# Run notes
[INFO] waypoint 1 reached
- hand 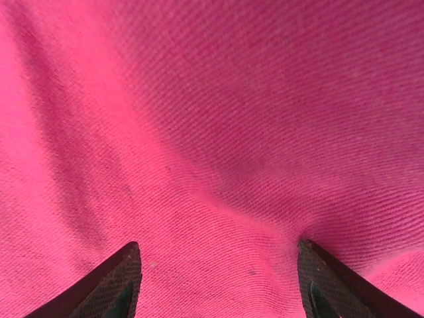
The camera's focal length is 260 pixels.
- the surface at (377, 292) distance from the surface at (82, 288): 0.069 meters
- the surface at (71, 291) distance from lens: 0.061 meters
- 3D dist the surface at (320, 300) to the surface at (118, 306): 0.061 meters
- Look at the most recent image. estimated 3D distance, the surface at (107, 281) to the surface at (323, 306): 0.063 meters
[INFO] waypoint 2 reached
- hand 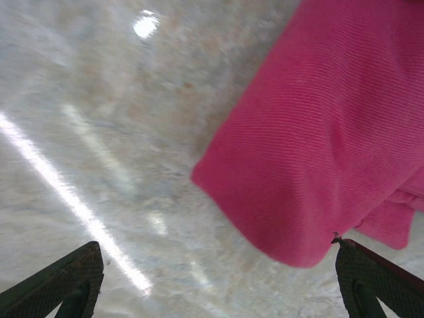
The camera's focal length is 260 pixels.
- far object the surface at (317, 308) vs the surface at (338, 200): the surface at (317, 308)
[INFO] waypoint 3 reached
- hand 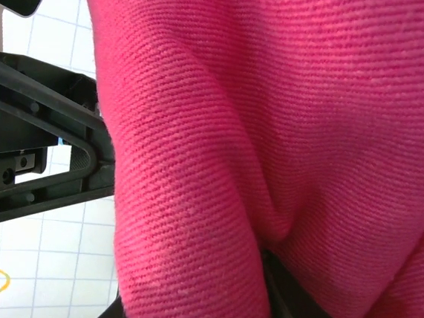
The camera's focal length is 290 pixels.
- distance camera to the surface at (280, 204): 0.076 meters
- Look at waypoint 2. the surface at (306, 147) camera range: 0.107 meters
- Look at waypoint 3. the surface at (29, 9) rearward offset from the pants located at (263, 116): 0.070 meters
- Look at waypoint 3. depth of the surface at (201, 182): 0.056 meters
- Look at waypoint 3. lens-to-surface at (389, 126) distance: 0.062 meters
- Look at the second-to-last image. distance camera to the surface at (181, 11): 0.166 meters
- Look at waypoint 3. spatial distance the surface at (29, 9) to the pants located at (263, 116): 0.140 meters
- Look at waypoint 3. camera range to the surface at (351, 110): 0.063 meters
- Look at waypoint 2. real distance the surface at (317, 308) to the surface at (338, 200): 0.122 meters
